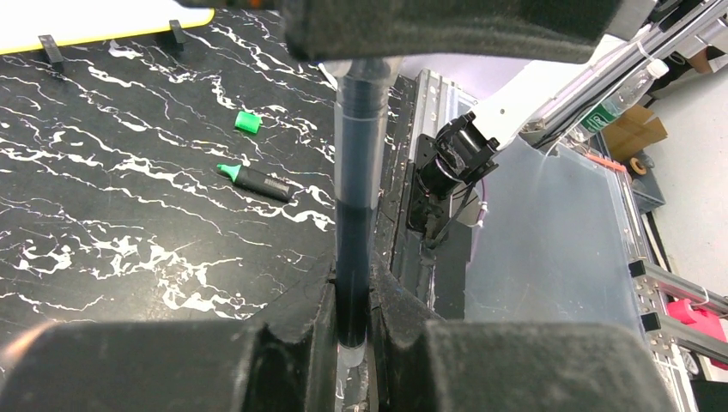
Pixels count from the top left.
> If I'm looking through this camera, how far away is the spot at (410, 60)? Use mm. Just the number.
756
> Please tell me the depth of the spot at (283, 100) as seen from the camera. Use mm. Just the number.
578
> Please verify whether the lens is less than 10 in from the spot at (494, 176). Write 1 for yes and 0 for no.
0
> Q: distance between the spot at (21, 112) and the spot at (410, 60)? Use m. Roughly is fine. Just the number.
0.63
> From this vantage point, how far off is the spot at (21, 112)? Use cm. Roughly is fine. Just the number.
41
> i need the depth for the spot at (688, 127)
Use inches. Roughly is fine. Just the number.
90
